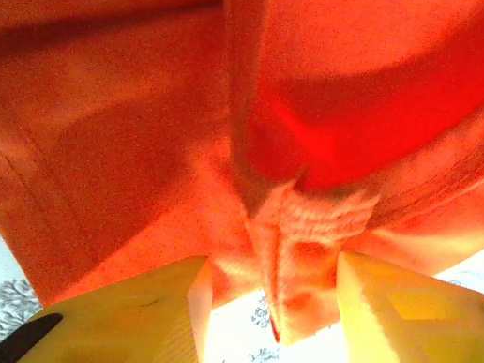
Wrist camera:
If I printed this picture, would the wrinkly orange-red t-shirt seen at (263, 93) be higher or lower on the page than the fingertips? higher
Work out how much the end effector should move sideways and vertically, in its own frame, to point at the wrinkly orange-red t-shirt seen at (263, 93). left 3mm; up 40mm
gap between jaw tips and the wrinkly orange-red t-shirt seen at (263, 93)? 47mm
